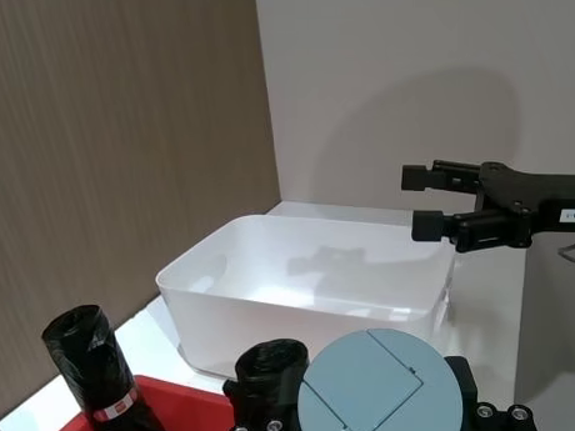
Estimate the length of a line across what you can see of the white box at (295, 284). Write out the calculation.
Physical size: about 32.6 cm
Edges: (169, 308), (453, 256)
Size in the image = sqrt((453 - 169)^2 + (308 - 256)^2) = 289 px
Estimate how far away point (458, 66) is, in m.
0.81
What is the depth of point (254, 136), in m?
0.91
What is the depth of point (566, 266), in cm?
90.8
